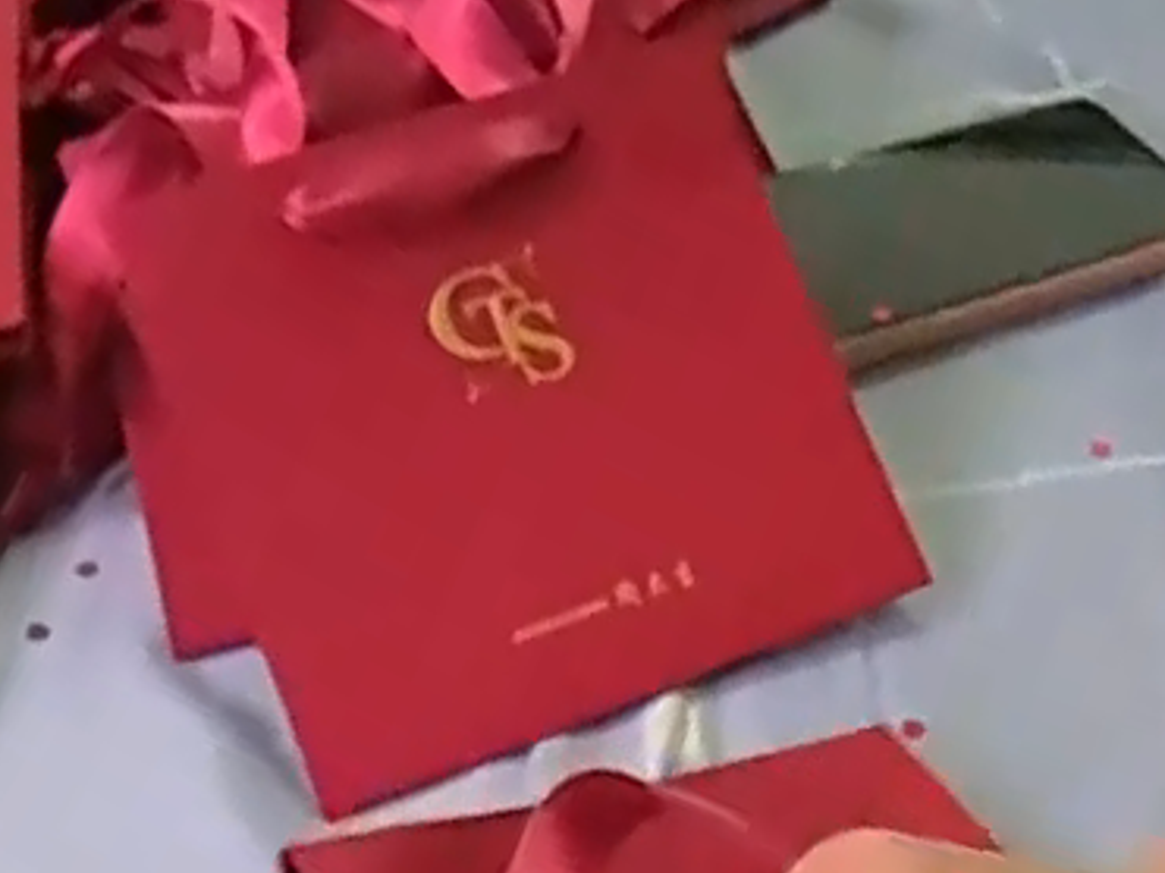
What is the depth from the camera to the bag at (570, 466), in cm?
39.2
